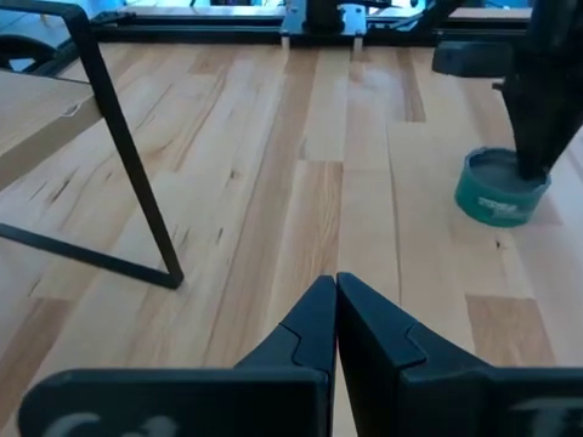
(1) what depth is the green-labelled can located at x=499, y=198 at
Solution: about 29.6 centimeters
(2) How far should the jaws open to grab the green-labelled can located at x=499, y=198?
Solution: about 6.2 centimeters
